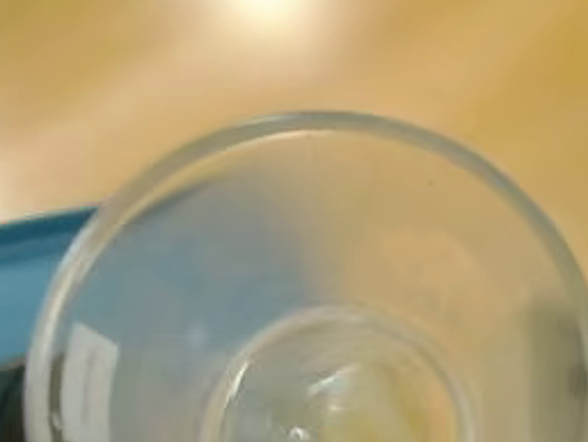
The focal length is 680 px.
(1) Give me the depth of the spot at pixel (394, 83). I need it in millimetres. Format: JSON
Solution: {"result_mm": 291}
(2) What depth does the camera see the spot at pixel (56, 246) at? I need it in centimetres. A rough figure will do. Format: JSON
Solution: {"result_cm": 27}
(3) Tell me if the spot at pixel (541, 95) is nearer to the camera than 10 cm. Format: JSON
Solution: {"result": false}
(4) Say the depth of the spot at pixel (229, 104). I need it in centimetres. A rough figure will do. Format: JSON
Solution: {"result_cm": 30}
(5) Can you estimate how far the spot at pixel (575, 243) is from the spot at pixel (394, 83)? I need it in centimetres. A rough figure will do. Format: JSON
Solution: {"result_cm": 10}
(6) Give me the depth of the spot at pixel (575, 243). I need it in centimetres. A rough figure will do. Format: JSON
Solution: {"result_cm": 25}
